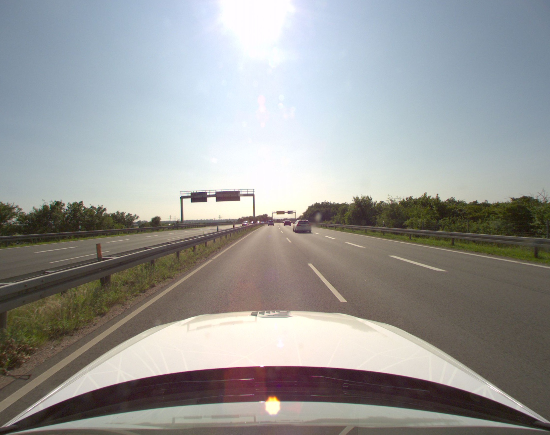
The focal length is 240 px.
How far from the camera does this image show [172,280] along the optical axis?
6238mm

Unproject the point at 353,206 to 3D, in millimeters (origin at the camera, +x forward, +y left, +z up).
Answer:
(34226, -10875, 1557)

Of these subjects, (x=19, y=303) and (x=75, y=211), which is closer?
(x=19, y=303)

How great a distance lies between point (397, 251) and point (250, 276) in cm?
818

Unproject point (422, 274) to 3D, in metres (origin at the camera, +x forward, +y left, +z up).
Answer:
(6.73, -3.99, -1.53)

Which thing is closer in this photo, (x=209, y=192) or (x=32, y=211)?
(x=32, y=211)

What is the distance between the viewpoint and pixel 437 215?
20.1 metres

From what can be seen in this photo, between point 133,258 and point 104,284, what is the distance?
2.48 feet

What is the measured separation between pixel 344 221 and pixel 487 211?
23874 millimetres

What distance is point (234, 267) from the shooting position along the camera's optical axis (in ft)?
25.8

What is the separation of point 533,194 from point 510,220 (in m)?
1.95

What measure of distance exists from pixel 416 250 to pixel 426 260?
343 cm

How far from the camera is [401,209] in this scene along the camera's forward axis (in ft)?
77.2

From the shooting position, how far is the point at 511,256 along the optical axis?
9.87 meters

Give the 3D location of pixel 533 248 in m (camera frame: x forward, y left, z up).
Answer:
(11.03, -11.27, -1.32)

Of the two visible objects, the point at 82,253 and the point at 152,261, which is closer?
the point at 152,261

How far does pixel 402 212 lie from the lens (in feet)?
72.1

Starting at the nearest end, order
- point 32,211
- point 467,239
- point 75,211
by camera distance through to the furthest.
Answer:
point 467,239 → point 32,211 → point 75,211

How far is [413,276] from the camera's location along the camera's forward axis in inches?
258

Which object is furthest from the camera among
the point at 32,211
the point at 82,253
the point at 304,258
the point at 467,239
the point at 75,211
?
the point at 75,211

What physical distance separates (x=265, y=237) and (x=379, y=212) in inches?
653

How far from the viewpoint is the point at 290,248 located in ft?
43.5

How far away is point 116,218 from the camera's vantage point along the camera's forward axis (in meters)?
38.5
